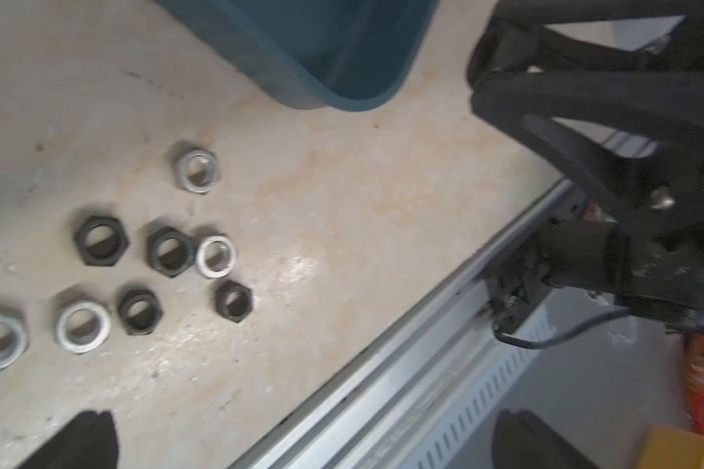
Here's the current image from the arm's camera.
Q1. Pulling the small black nut near x=141, y=311 to centre it in the picture: is the trailing edge its left or right side?
A1. Left

Q2. With pixel x increasing to the right, is the image centre's x minus the small black nut near x=141, y=311's x-coordinate negative or positive?
A2. Positive

